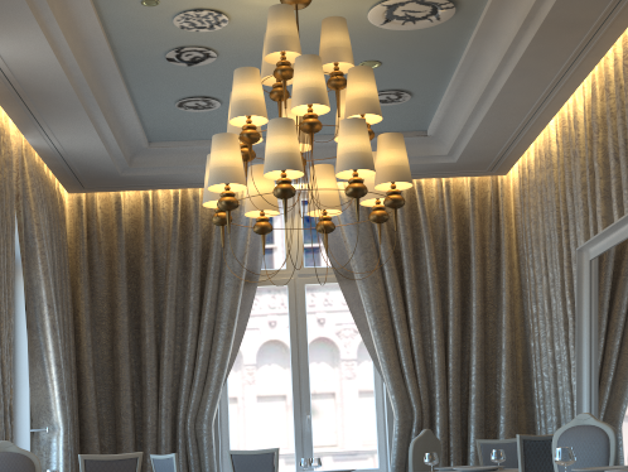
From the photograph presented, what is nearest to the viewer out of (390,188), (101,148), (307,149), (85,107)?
(390,188)

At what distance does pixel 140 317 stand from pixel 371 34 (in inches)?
187

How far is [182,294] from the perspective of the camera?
41.0 ft

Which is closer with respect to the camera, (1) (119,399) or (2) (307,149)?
(2) (307,149)

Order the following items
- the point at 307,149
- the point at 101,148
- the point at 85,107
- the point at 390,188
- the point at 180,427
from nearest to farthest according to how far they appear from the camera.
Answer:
the point at 390,188
the point at 307,149
the point at 85,107
the point at 101,148
the point at 180,427

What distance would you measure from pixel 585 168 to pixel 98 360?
224 inches

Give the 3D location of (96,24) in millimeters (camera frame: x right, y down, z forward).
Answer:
(-1623, -1571, 8373)

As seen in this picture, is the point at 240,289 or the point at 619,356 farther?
the point at 240,289

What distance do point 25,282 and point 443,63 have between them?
4403mm

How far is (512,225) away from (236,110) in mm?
6195

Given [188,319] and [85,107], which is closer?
[85,107]

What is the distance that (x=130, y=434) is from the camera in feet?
39.2

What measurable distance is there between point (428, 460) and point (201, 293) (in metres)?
3.92

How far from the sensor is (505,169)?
12.5 meters

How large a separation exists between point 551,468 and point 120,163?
221 inches

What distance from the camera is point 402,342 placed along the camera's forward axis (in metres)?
12.3

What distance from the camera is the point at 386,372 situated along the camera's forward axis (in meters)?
12.1

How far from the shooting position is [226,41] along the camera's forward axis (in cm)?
898

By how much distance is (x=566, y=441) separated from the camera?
299 inches

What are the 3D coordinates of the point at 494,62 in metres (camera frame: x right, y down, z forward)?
(1.50, -1.44, 9.41)

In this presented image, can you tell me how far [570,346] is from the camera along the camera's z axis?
10492mm

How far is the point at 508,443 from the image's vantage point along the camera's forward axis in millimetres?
10885

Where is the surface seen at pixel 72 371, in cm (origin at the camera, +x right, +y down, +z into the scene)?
(-259, 146, 1188)
